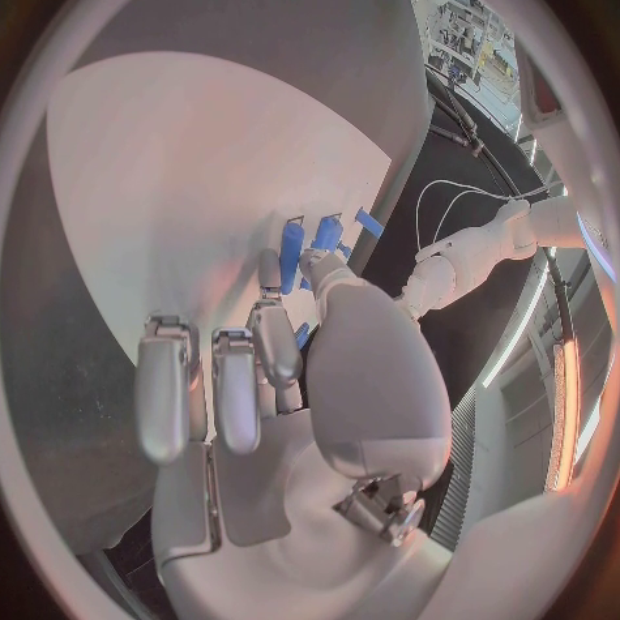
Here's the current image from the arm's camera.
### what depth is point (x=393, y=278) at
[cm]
~69.4 cm

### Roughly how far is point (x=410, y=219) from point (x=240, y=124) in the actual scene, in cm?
~71.8 cm

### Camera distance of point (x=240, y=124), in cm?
~6.2 cm

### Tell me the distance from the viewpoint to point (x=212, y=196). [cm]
~7.2 cm

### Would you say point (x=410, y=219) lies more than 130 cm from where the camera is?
no

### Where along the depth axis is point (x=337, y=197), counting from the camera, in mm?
~179 mm

